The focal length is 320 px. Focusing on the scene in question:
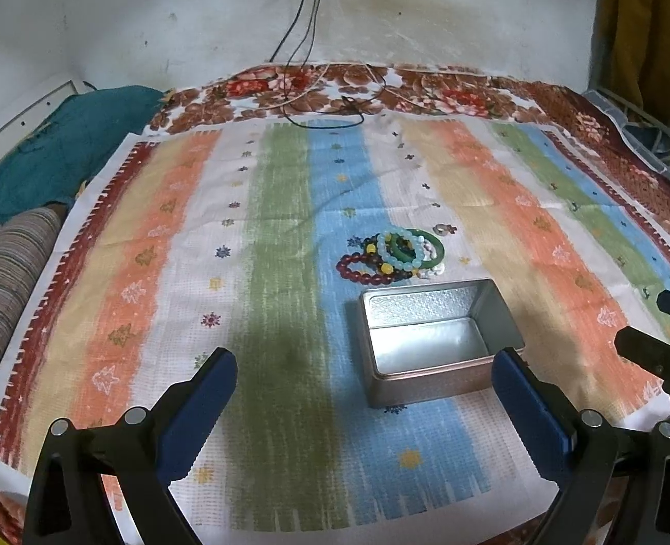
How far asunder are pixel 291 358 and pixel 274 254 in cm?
16.1

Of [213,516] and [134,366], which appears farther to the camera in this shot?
[134,366]

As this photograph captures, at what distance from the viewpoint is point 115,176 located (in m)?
0.601

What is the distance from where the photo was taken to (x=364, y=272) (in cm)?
40.0

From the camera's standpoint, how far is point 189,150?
654 millimetres

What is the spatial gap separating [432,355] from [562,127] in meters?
1.026

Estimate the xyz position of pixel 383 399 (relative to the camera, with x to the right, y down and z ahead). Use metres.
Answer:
(0.041, 0.112, 0.261)

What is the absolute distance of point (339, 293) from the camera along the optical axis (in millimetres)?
377

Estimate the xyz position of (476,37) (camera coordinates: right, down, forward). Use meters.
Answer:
(0.489, -0.845, 0.818)

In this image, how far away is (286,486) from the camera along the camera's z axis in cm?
22.0

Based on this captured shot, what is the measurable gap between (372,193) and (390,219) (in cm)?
6.8

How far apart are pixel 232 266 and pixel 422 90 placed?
2.672 ft

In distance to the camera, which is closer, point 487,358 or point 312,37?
point 487,358

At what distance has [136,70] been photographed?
0.796 m

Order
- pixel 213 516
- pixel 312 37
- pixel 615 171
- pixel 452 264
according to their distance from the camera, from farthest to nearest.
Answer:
pixel 312 37 → pixel 615 171 → pixel 452 264 → pixel 213 516

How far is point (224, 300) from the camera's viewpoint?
365 mm

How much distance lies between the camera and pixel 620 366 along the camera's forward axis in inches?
10.51

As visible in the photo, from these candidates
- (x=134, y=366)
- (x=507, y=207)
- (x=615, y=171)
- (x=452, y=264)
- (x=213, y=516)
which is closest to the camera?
(x=213, y=516)

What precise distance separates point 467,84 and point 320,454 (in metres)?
1.119

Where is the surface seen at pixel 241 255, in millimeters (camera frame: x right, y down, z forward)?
(-128, -23, 419)

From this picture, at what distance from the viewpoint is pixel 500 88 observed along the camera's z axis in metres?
0.877

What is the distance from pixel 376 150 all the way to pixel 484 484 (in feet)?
1.987

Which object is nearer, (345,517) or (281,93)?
(345,517)
